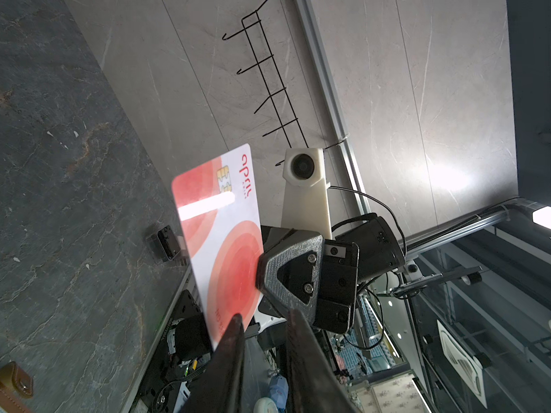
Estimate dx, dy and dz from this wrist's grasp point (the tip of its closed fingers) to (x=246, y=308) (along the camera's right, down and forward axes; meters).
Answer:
(-0.011, 0.003, 0.025)

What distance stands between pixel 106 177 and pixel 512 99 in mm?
980

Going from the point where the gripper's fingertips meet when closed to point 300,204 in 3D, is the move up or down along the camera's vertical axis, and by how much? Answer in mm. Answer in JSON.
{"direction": "up", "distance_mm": 49}

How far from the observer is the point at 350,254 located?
8.10 inches

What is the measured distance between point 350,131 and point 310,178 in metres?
0.48

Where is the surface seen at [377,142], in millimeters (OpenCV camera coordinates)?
(279, -165, 637)

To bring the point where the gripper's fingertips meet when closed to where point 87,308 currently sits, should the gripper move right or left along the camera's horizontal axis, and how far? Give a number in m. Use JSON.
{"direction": "left", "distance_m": 0.233}

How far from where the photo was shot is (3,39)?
0.956ft

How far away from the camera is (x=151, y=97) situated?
566mm

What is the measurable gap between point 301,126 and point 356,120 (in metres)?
0.15

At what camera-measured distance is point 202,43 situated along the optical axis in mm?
536

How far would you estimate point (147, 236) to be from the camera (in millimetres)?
449

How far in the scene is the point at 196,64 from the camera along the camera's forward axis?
550mm

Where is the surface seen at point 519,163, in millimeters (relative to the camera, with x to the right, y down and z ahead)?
(699, -117, 682)

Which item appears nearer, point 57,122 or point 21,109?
point 21,109

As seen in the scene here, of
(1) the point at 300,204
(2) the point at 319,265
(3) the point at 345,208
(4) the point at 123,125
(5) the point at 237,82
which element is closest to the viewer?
(2) the point at 319,265

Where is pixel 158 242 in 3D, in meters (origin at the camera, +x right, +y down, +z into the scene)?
(-0.231, 0.065, 0.451)

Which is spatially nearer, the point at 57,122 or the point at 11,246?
the point at 11,246

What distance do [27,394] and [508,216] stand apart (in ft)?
3.44

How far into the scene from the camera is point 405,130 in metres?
0.63

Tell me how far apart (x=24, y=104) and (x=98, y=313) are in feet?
0.92

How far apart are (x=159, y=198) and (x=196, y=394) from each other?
0.54 m

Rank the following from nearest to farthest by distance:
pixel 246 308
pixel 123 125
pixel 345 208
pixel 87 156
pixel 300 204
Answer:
1. pixel 246 308
2. pixel 300 204
3. pixel 87 156
4. pixel 123 125
5. pixel 345 208

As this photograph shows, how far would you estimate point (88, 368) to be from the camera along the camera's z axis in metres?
0.27

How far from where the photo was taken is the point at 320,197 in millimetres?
210

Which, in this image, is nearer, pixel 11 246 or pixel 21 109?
pixel 11 246

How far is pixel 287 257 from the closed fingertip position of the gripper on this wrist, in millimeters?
62
